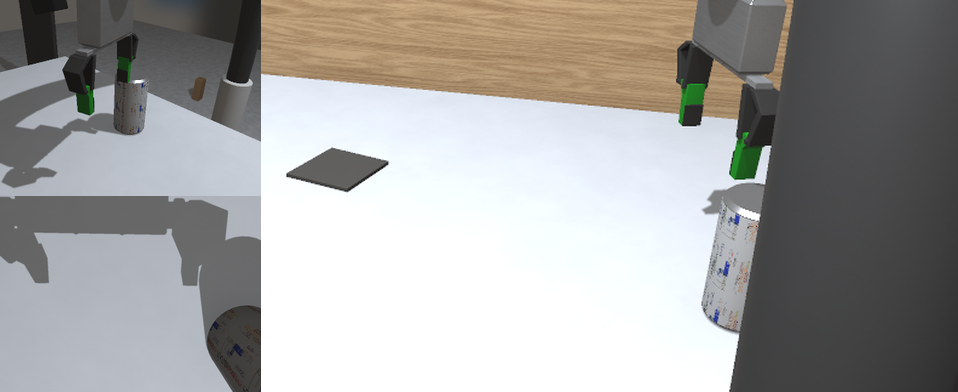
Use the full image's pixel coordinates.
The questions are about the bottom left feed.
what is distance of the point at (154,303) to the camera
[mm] The point at (154,303) sits about 245 millimeters away.
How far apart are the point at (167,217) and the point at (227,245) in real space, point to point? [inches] Roughly 2.3 inches.
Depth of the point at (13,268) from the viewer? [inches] Looks like 9.4 inches.
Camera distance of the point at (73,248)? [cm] Maybe 23.5 centimeters.
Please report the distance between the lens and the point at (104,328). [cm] Its depth is about 25.1 centimeters.
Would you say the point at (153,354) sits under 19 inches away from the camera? Yes
